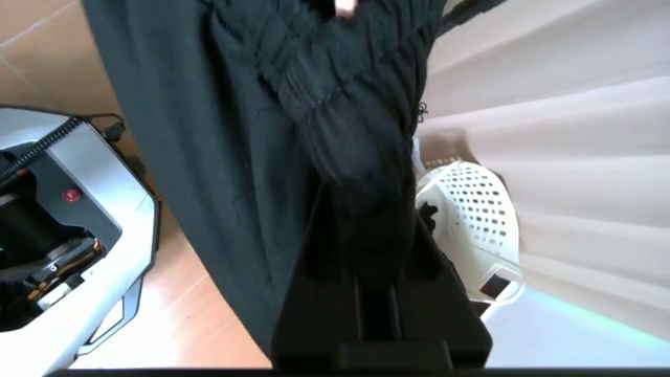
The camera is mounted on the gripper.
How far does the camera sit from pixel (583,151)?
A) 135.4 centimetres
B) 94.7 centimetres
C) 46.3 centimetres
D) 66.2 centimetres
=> D)
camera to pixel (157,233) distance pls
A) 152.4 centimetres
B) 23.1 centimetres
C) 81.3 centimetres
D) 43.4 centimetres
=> C)
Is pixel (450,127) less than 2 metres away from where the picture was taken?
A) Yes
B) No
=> A)
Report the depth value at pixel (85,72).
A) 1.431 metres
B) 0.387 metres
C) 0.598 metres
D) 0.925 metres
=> D)
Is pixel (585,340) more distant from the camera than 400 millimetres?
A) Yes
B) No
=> A)
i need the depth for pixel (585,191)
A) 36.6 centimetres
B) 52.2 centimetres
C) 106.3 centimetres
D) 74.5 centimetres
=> D)
